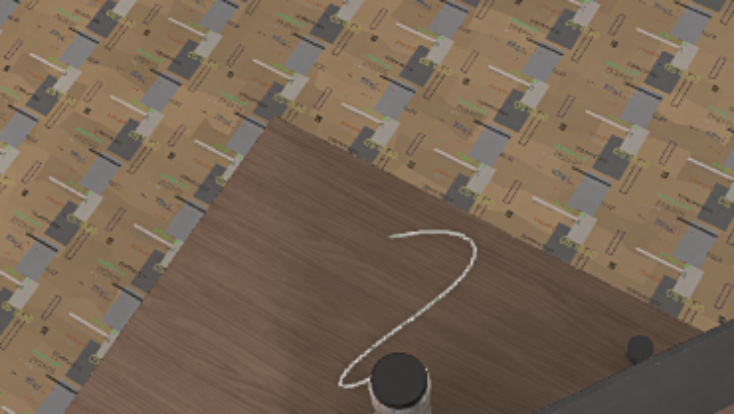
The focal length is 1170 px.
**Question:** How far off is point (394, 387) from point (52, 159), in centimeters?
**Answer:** 140

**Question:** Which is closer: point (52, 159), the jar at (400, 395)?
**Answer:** jar at (400, 395)

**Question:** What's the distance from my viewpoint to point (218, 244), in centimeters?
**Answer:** 162

